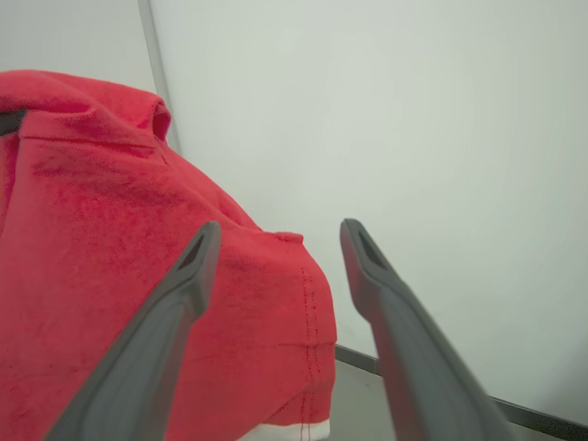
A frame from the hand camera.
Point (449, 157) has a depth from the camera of 459 millimeters.
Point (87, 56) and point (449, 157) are 645 millimeters apart.
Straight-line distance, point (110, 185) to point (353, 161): 459 millimeters.
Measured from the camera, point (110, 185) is 114 millimeters away.
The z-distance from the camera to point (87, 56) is 515 millimeters.
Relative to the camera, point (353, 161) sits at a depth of 531 millimeters.
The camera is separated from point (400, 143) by 485 millimeters.
